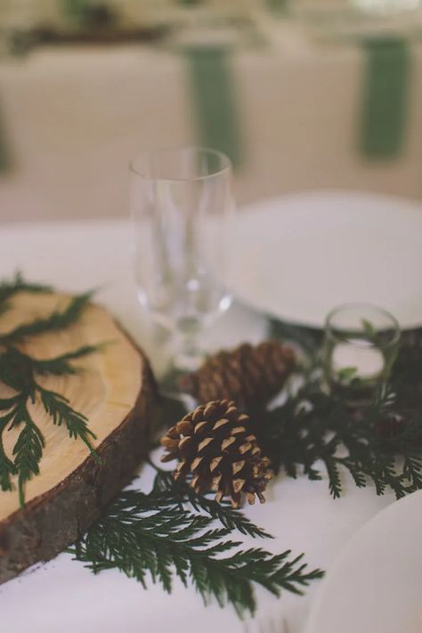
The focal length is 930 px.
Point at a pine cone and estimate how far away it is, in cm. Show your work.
Location: (242, 375)
Endpoints: (182, 389), (295, 361)
Size in the image = sqrt((295 - 182)^2 + (389 - 361)^2) = 116 px
Real size: about 8.3 cm
Distance = focal length * real size / size in the image = 930 * 8.3 / 116 = 66.5 cm
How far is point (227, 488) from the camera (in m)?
0.579
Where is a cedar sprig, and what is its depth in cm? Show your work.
Location: (185, 553)
Endpoints: (89, 528), (320, 576)
Size in the image = sqrt((320 - 89)^2 + (576 - 528)^2) = 236 px
Real size: about 14.5 cm
Distance = focal length * real size / size in the image = 930 * 14.5 / 236 = 57.1 cm
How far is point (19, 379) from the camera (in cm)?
63.0
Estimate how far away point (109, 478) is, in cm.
59.4
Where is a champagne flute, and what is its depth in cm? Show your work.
Location: (182, 241)
Endpoints: (180, 149), (185, 369)
Size in the image = sqrt((185 - 180)^2 + (369 - 149)^2) = 220 px
Real size: about 16.8 cm
Distance = focal length * real size / size in the image = 930 * 16.8 / 220 = 71.0 cm
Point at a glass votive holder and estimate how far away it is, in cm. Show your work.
Location: (359, 350)
Endpoints: (351, 403), (367, 304)
Size in the image = sqrt((367 - 351)^2 + (403 - 304)^2) = 100 px
Real size: about 7.4 cm
Distance = focal length * real size / size in the image = 930 * 7.4 / 100 = 68.8 cm
